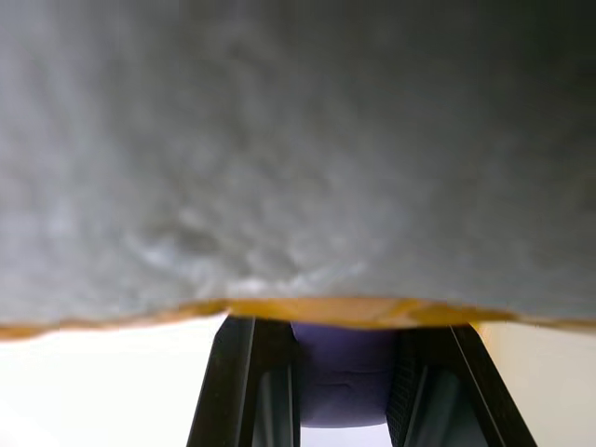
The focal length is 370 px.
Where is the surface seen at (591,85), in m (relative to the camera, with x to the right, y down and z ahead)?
(0.033, -0.016, 0.041)

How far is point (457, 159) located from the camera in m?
0.045

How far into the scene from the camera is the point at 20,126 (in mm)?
41

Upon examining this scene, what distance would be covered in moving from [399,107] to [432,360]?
4.4 cm

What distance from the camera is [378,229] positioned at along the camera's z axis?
5.0cm

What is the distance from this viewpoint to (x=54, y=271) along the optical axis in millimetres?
48

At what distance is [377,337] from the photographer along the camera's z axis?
0.069 meters

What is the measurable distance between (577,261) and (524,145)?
0.064 feet

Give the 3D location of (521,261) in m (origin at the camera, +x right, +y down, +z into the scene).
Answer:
(0.032, 0.005, 0.052)

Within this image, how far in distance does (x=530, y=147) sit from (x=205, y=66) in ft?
0.131

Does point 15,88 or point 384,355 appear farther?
point 384,355

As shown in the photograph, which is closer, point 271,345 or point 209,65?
point 209,65

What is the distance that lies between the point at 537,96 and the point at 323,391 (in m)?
0.063

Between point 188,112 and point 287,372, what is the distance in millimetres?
45

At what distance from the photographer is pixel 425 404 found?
0.066m

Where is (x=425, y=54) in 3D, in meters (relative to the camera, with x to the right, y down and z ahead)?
(0.014, -0.019, 0.041)

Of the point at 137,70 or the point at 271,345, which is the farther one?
the point at 271,345

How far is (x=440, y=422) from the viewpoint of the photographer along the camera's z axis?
0.210 feet

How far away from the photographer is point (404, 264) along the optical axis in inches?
2.08

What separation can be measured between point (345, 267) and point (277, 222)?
0.012 m

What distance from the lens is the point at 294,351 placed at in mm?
65
